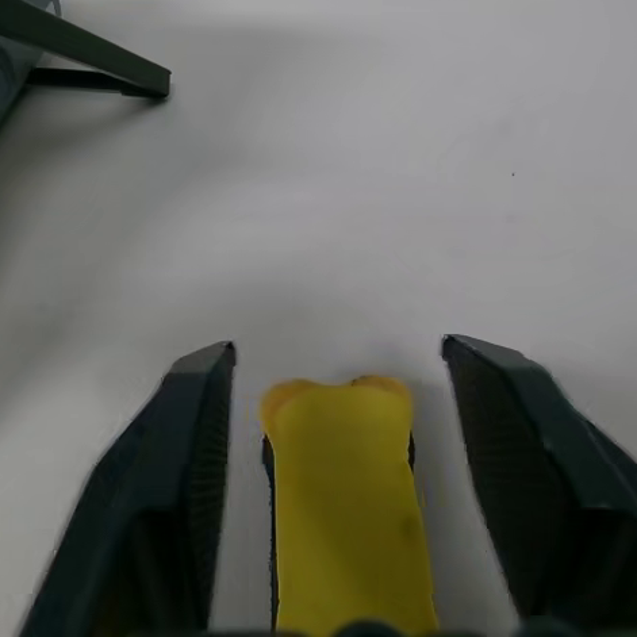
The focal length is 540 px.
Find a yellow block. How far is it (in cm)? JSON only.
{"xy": [353, 563], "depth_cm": 9.6}
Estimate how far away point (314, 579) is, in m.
0.096
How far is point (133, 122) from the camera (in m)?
0.205
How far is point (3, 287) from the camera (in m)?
0.165
